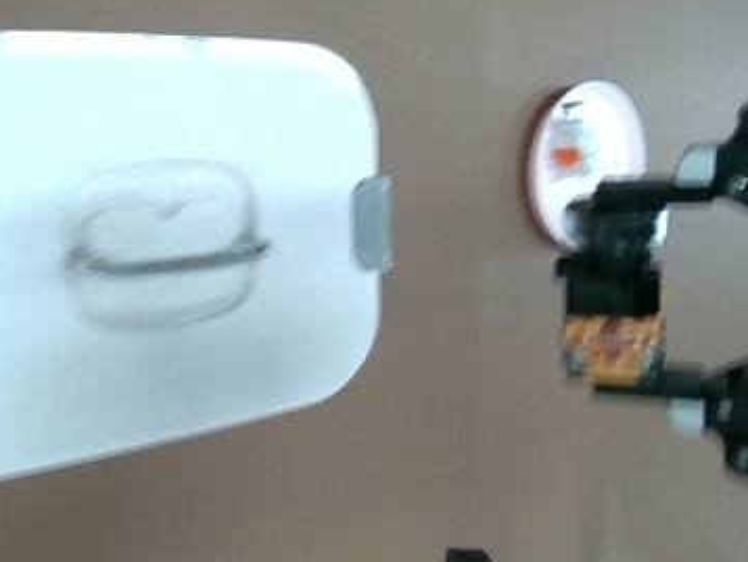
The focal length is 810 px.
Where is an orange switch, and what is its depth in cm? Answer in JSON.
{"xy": [615, 345], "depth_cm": 27.4}
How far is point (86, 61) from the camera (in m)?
0.437
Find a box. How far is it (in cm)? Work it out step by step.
Pixel: (1, 341)
Edge pixels: (110, 33), (123, 453)
Span in pixels = sqrt((123 - 110)**2 + (453 - 33)**2) = 420 px
Physical span ~ 24.0 cm
Distance from the camera = focal length * physical span / span in pixels = 810 * 24.0 / 420 = 46.3 cm
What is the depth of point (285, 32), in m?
0.680
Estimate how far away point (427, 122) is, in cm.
77.5
